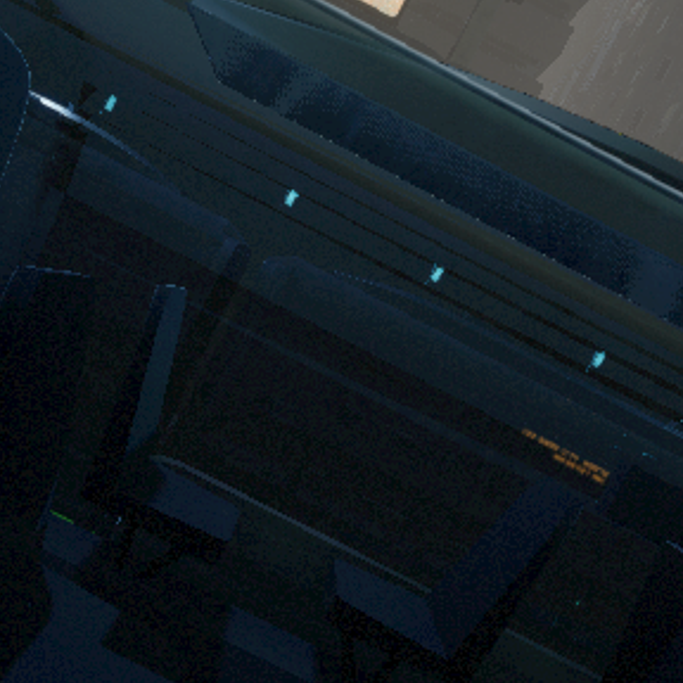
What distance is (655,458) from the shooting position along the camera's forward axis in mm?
13320

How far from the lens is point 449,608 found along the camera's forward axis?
2789 millimetres

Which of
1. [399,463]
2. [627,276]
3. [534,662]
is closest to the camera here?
[627,276]

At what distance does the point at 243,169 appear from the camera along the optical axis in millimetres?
25002

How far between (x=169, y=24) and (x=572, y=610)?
20958mm

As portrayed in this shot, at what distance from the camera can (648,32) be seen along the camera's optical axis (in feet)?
138

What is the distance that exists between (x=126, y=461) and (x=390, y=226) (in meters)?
23.3

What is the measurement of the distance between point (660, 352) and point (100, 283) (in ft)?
72.5

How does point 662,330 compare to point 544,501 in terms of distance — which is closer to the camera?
point 544,501

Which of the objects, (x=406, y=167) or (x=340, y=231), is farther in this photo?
(x=340, y=231)

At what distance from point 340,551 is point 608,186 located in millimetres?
1990

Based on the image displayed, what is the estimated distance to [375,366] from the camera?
83.0ft

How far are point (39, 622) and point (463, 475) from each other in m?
8.86

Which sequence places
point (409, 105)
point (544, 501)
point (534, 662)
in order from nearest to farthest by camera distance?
point (409, 105), point (544, 501), point (534, 662)

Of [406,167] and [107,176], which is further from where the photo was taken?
[107,176]

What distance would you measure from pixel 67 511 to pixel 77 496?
0.16 m

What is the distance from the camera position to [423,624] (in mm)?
2728

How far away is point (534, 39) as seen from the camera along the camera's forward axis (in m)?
35.6

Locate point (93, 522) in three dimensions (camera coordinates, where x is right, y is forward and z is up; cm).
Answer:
(-260, 795, -190)

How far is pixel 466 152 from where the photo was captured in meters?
1.79

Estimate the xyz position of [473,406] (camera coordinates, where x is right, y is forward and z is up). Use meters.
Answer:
(1.72, 9.98, -0.84)

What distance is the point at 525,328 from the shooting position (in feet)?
84.0

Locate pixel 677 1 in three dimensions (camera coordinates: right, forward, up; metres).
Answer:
(17.94, 40.64, 18.24)
